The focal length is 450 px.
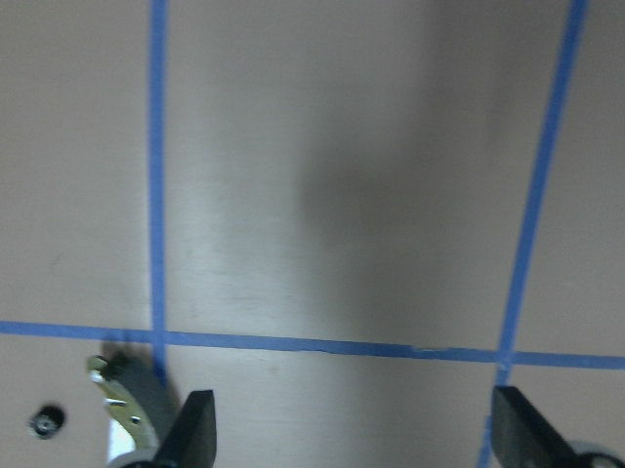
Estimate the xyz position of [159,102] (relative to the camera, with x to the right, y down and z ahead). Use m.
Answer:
(-0.095, -0.082, 0.277)

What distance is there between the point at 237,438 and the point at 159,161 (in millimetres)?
206

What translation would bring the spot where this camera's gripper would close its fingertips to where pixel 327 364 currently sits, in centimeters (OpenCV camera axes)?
(-0.4, 3.3, 15.7)

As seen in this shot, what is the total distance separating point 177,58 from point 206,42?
0.020m

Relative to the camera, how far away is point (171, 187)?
290 millimetres

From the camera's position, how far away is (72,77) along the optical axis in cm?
27.5

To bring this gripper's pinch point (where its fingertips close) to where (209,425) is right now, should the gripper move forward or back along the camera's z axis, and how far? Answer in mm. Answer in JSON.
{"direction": "back", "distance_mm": 22}

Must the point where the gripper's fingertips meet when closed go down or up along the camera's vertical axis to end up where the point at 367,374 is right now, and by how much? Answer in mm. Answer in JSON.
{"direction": "down", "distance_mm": 40}

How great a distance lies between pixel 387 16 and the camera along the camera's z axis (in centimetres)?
26.3

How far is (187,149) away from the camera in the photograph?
11.17 inches

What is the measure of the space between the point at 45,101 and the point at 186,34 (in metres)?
0.098

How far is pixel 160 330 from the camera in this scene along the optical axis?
314mm

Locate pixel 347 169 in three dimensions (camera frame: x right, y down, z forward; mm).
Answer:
(20, -42, 284)

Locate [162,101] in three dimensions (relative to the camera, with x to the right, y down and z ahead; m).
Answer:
(-0.093, -0.082, 0.277)

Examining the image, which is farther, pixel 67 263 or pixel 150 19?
pixel 67 263

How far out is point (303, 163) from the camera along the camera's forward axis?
284mm

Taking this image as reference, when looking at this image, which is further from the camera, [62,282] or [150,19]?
[62,282]

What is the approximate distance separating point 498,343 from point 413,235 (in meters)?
0.098

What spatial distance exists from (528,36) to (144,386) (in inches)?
13.05

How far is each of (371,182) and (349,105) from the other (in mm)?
49

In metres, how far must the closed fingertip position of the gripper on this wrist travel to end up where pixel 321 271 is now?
0.145

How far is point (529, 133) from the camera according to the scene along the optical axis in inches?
10.89

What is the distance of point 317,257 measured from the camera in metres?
0.299

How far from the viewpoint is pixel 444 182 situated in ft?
0.935

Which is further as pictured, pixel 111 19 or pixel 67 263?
pixel 67 263
